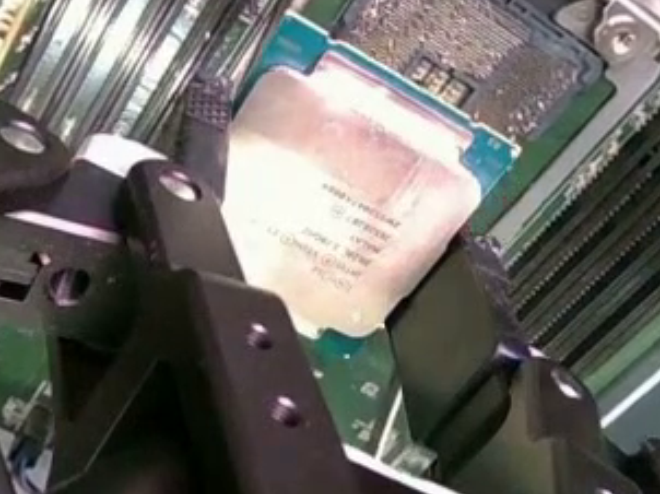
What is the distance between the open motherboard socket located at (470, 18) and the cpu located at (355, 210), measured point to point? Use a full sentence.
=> Going straight from the open motherboard socket located at (470, 18) to the cpu located at (355, 210) covers 0.06 m.
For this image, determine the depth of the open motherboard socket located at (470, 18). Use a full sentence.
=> The depth of the open motherboard socket located at (470, 18) is 0.18 m.
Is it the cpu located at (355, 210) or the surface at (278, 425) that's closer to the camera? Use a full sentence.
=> When the cpu located at (355, 210) and the surface at (278, 425) are compared by distance to the camera, the closer is the surface at (278, 425).
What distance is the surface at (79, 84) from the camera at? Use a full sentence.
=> The z-distance from the camera to the surface at (79, 84) is 0.18 m.
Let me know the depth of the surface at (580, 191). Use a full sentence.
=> The surface at (580, 191) lies at roughly 0.20 m from the camera.
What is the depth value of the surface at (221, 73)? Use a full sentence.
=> The depth of the surface at (221, 73) is 0.18 m.
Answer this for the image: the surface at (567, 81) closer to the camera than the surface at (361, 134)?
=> nope
